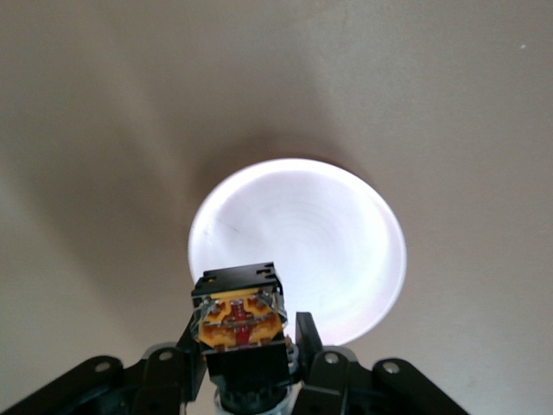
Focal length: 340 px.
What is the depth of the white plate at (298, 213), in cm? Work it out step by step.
Real size ≈ 18.2 cm
Opposite edges: (212, 192), (395, 298)
Size in pixels = √((395 - 212)² + (298 - 192)²) = 211 px
Distance = focal length × real size / size in pixels = 340 × 18.2 / 211 = 29.3 cm
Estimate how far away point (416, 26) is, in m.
0.24
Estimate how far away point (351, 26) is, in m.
0.24
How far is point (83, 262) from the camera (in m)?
0.33
